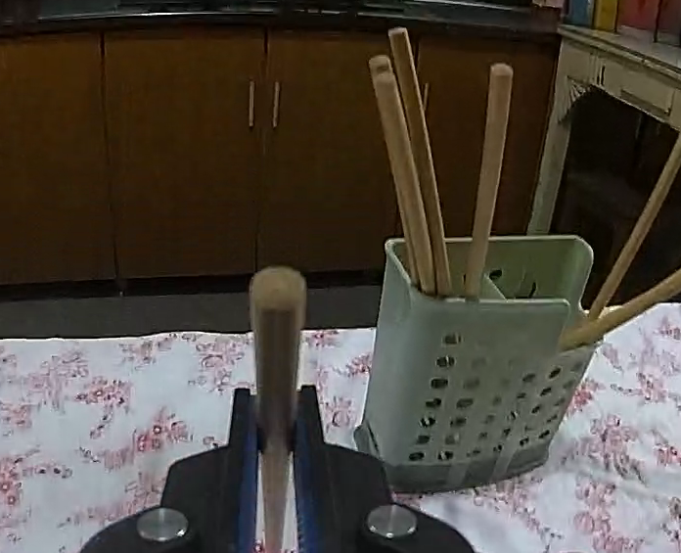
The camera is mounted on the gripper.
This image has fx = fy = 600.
Question: Can you see whether the spot at (x=370, y=275) or the single wooden chopstick near (x=278, y=356) is farther from the camera?
Answer: the spot at (x=370, y=275)

Question: What is the distance between the camera and the pale green perforated utensil holder near (x=474, y=366)?
Answer: 1.0 feet

Question: the camera and the spot at (x=194, y=216) more than 2 feet apart? Yes or no?
Answer: yes

Question: How far is it from the spot at (x=508, y=454) over to the single wooden chopstick near (x=278, y=356)?
Answer: 1.0 feet

Question: Give the 3D distance separating the spot at (x=268, y=200) and the pale green perforated utensil holder near (x=474, y=366).
Answer: 4.2 feet

